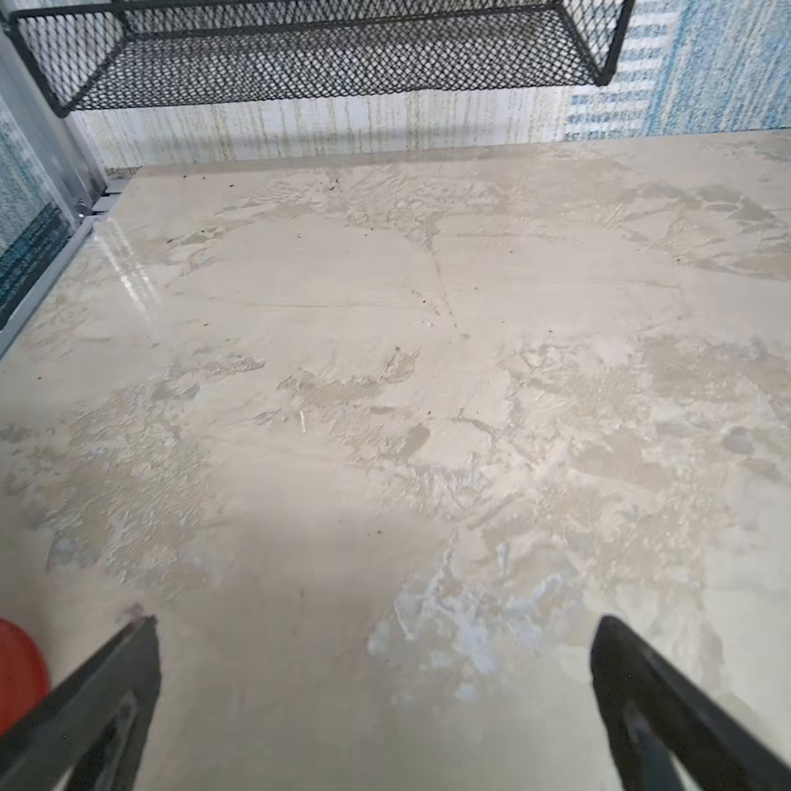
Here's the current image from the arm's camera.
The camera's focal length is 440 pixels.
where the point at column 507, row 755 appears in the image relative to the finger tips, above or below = below
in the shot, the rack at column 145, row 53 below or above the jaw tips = above
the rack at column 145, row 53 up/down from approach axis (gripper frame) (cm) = up by 14.1
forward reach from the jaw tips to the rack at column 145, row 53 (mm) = 312
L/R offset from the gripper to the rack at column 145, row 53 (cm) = left by 16.2
